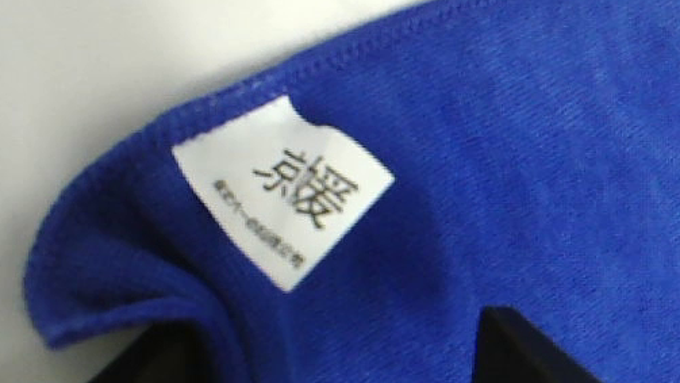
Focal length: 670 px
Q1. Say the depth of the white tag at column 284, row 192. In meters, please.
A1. ~0.118m.

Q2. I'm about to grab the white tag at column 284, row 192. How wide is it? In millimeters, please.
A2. ~29mm.

